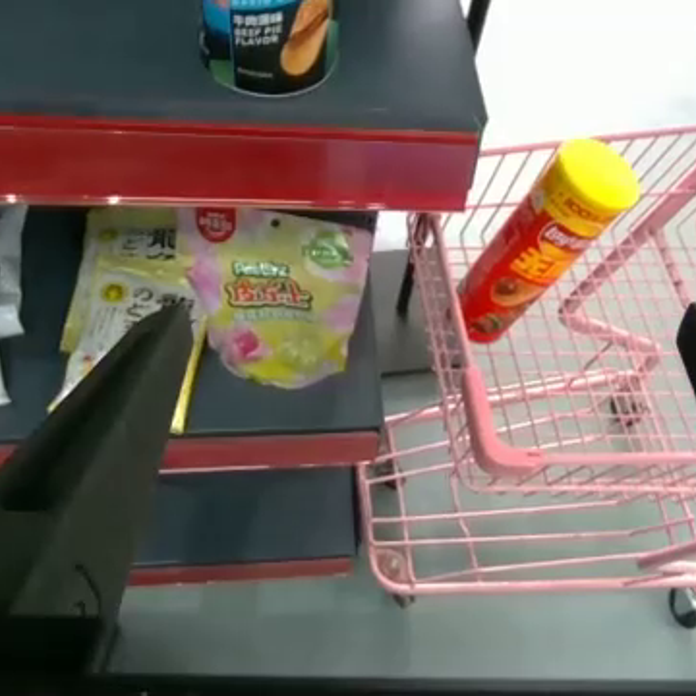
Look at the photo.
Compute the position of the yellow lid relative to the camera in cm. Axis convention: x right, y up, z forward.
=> 15.6, 12.9, 46.4
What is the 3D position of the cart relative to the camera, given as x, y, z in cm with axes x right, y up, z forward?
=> 7.5, -7.1, 45.2
